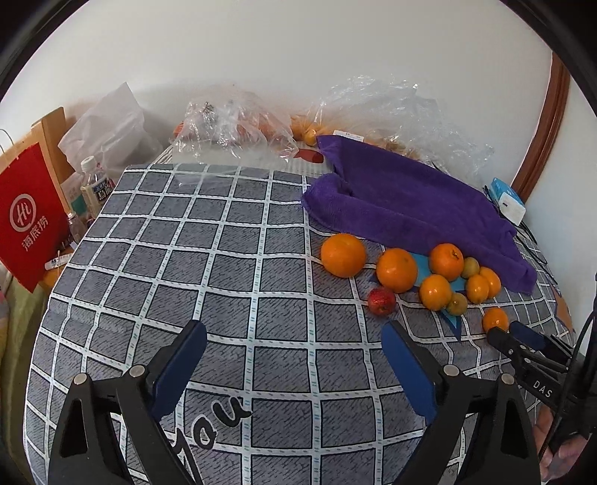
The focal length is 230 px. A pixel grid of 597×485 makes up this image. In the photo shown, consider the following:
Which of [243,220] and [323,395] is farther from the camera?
[243,220]

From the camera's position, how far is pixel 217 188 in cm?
24.9

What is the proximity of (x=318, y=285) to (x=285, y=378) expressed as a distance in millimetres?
80

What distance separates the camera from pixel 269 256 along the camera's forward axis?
0.20 m

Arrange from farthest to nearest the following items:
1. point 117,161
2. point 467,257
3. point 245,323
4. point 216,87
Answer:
1. point 216,87
2. point 117,161
3. point 467,257
4. point 245,323

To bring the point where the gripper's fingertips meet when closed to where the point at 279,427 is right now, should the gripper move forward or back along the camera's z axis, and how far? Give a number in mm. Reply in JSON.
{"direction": "back", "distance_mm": 20}

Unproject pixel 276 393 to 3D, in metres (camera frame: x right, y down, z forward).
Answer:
(-0.011, 0.083, 0.125)

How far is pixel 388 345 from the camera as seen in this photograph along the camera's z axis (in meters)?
0.10

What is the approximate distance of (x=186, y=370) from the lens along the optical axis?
79 mm

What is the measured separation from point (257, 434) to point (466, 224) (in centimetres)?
38.8

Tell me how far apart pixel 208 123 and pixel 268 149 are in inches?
4.02

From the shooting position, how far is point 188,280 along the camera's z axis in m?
0.17

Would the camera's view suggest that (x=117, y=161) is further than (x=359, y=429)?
Yes

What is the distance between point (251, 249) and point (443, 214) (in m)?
0.29

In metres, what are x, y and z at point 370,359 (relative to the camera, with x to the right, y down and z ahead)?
(0.055, 0.073, 0.150)

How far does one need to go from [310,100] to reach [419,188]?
28.3 centimetres

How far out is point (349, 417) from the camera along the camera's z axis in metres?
0.12

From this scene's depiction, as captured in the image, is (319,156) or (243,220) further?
(319,156)

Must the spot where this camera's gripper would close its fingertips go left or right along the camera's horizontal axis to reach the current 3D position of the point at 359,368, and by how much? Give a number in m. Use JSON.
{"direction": "right", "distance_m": 0.045}

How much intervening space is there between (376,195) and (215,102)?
0.953ft

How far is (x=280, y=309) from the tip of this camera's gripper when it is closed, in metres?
0.04

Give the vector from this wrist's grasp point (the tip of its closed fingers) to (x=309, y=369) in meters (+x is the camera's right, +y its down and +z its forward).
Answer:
(0.010, 0.038, 0.009)

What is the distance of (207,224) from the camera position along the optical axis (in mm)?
214

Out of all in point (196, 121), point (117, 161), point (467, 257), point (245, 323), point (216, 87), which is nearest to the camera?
point (245, 323)

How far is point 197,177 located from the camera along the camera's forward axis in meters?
0.25

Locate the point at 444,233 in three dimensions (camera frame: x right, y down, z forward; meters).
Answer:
(0.163, -0.028, 0.211)

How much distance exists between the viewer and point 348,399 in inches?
4.95
